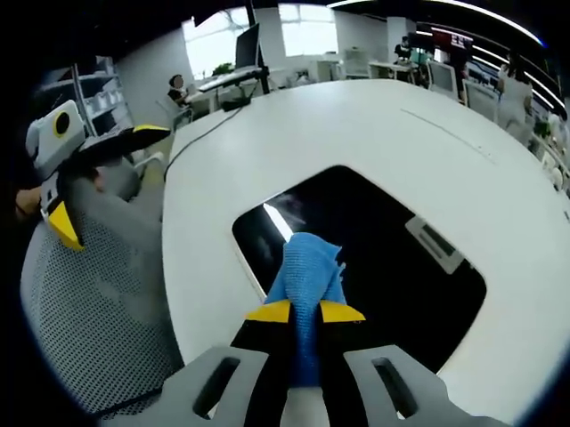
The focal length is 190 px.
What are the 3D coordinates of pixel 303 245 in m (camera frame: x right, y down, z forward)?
(0.004, 0.017, 0.120)

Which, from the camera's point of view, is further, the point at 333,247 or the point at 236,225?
the point at 236,225

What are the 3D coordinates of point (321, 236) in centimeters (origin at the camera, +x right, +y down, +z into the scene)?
(2.1, 1.5, 16.2)

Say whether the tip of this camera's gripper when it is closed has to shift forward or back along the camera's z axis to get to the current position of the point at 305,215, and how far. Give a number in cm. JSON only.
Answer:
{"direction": "forward", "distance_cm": 5.1}

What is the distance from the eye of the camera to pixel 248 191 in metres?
0.220

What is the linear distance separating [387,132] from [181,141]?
0.497m

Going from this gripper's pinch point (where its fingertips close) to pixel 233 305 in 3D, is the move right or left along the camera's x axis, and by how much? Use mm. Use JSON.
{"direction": "left", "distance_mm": 62}

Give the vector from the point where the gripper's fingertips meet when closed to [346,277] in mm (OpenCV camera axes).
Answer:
(25, -11, 7)

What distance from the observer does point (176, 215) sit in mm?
212

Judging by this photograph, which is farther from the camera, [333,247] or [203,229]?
[203,229]

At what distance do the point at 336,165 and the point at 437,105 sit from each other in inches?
24.39

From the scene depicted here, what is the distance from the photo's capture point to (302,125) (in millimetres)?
332

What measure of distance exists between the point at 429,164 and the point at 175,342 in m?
0.373

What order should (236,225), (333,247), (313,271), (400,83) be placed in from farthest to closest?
1. (400,83)
2. (236,225)
3. (333,247)
4. (313,271)

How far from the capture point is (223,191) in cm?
22.8

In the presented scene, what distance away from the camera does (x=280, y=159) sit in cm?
25.7

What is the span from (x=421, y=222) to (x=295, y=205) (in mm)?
128

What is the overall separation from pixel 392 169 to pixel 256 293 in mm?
213

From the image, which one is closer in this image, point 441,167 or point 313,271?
point 313,271

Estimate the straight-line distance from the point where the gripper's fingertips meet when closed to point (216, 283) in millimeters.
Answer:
84

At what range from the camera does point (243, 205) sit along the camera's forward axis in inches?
8.05

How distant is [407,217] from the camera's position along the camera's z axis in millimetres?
160

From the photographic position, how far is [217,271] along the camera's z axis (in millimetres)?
155

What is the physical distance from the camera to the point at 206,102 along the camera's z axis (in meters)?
1.751

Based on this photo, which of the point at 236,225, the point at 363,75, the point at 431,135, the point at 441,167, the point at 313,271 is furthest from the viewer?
the point at 363,75

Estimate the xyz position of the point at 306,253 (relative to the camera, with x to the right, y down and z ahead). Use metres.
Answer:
(0.006, 0.022, 0.117)

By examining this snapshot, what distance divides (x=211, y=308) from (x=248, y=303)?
0.113 feet
